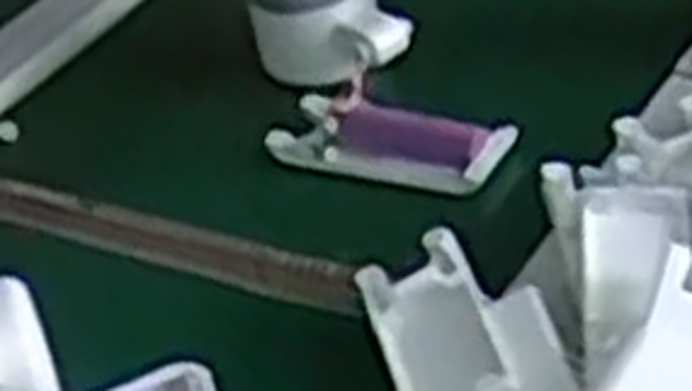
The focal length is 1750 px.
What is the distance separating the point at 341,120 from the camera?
764 millimetres

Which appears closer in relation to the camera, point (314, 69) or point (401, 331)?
point (401, 331)

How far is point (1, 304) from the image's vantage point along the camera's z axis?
633mm

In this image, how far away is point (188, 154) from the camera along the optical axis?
796 millimetres

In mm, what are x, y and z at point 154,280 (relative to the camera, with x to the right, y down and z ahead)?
(-79, 35, 738)

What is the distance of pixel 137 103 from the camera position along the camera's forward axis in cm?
79.9

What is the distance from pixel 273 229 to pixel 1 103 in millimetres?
148

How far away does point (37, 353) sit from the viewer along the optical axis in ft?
2.106

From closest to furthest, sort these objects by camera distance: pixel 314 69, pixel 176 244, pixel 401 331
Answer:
pixel 401 331, pixel 176 244, pixel 314 69

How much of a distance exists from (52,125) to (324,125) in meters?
0.135

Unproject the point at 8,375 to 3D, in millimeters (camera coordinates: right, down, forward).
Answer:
(-116, 62, 620)

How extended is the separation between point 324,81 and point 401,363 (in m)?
0.225

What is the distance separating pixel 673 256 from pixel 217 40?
29.1 centimetres

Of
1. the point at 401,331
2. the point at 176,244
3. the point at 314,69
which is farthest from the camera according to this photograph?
the point at 314,69

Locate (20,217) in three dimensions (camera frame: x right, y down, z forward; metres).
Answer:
(-0.141, 0.009, 0.776)

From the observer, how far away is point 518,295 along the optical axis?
0.631 m

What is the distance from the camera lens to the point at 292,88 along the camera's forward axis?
817 mm

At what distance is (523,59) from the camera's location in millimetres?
960

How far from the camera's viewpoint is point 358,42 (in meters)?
0.796

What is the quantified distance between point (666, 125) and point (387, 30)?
0.510ft

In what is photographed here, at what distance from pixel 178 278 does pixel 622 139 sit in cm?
19.2

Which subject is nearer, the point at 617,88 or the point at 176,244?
the point at 176,244
